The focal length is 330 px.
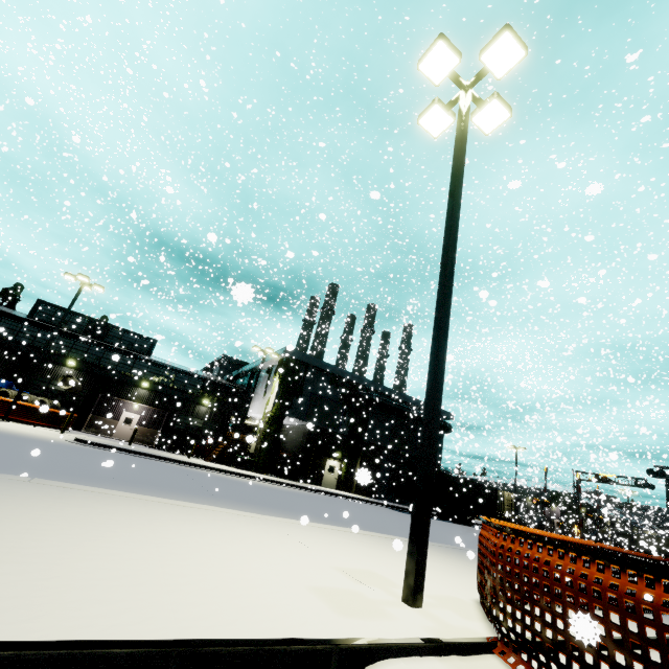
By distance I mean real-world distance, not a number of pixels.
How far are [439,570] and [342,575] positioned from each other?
2.96 m

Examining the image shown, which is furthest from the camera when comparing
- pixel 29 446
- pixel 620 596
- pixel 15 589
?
pixel 29 446

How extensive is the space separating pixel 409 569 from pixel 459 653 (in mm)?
885

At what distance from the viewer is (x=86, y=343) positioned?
101 ft

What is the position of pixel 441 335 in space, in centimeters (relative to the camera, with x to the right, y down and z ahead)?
(165, 1, 516)

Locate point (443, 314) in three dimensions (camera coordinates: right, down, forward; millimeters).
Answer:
(1730, -323, 5297)

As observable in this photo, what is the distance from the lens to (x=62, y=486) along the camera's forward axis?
5.76m

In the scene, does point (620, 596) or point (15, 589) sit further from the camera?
point (620, 596)

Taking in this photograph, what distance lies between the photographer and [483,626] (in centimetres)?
380

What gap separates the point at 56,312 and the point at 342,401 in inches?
1150

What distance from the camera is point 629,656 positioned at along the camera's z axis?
2330 millimetres

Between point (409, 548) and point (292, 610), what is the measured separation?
1.74m

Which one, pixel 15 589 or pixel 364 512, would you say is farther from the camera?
pixel 364 512

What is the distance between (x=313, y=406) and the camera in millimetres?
31312

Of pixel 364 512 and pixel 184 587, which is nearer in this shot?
pixel 184 587

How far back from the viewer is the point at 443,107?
8.02 m

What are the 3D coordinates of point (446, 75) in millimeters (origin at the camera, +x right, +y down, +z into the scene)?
(2476, -5701, 7371)

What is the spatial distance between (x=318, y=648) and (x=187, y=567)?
1.62 m

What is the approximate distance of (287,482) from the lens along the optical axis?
77.6 ft

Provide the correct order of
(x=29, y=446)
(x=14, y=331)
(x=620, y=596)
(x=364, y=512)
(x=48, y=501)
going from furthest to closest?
(x=14, y=331), (x=364, y=512), (x=29, y=446), (x=48, y=501), (x=620, y=596)

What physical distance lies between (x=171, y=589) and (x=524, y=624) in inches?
130

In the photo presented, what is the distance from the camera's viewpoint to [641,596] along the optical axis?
2.39 m

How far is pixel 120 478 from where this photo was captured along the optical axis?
33.0ft
